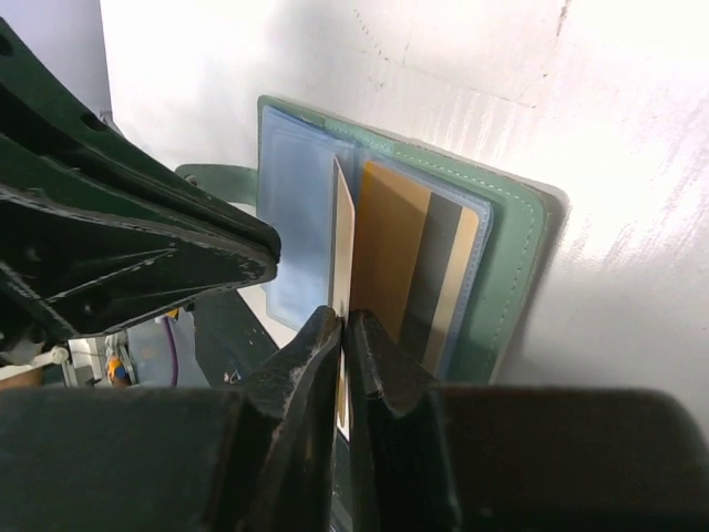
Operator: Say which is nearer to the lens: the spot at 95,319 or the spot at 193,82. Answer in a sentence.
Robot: In the depth comparison of the spot at 95,319 and the spot at 193,82, the closer one is the spot at 95,319.
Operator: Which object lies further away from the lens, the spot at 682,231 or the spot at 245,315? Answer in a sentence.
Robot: Between the spot at 245,315 and the spot at 682,231, the one that lies farther from the camera is the spot at 245,315.
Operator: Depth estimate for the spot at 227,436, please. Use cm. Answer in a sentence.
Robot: The camera's distance to the spot at 227,436 comes out to 3.3 centimetres.
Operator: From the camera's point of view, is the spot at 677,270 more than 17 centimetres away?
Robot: Nope.
